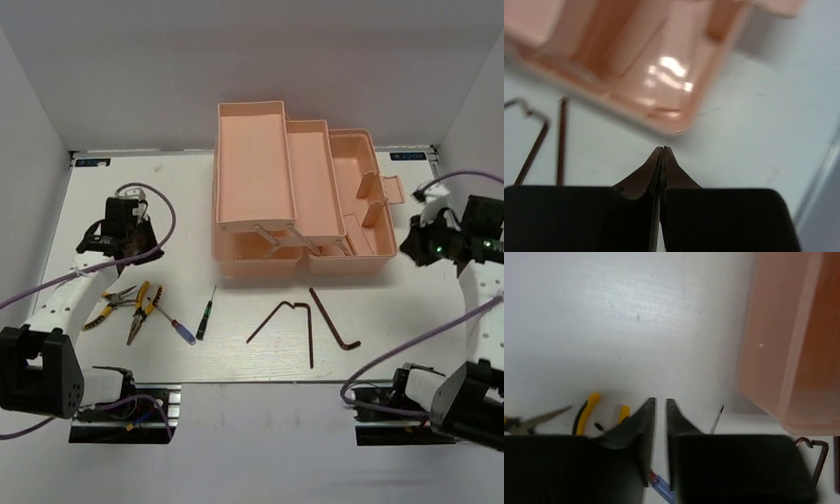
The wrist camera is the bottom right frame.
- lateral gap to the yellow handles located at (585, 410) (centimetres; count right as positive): -9.1
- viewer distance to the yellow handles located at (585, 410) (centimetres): 23.8
